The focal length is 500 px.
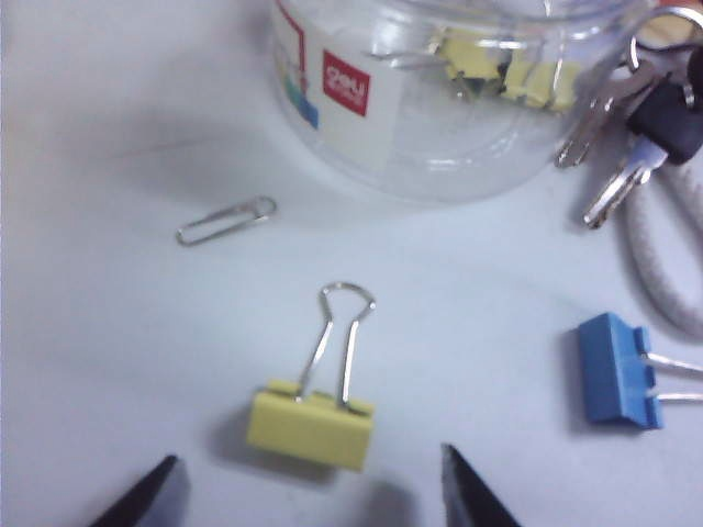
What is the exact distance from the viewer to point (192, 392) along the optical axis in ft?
0.387

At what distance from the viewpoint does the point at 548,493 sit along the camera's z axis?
11.4cm

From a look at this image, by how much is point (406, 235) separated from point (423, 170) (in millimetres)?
23

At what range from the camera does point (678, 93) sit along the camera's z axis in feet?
0.511

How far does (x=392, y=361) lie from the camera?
0.411 feet

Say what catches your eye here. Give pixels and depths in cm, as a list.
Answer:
- box (439, 99): 16.5 cm

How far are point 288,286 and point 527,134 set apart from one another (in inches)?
3.59

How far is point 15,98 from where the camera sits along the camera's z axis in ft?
0.506

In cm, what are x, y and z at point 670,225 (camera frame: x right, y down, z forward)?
(9.3, -1.2, 15.0)

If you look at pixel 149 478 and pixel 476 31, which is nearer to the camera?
pixel 149 478

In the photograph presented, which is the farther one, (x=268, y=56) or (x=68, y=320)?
(x=268, y=56)

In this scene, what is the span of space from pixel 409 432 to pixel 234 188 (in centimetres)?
8.3

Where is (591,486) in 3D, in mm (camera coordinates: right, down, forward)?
(53, 51, 116)

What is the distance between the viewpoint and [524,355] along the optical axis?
129 mm

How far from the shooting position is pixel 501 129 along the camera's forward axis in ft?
0.526

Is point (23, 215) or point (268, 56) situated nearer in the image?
point (23, 215)

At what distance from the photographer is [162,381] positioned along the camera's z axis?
11.9cm

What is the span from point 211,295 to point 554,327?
9.1 centimetres
